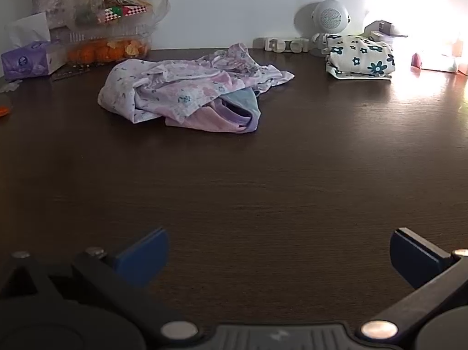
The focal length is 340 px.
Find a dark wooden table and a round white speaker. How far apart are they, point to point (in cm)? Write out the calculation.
Dark wooden table: at (304, 177), depth ~ 33.0 cm
Round white speaker: at (328, 16), depth ~ 70.7 cm
Gap across the image ~ 33.4 cm
Depth gap = 70.7 - 33.0 = 37.7 cm
Total distance = sqrt(gap across the image**2 + depth gap**2) = sqrt(33.4**2 + 37.7**2) = 50.4 cm
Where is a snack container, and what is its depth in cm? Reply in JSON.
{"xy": [111, 34], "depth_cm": 62.6}
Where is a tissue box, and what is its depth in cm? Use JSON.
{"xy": [33, 58], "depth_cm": 57.7}
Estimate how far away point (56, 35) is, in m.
0.61
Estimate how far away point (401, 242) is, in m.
0.13
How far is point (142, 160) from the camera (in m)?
0.34
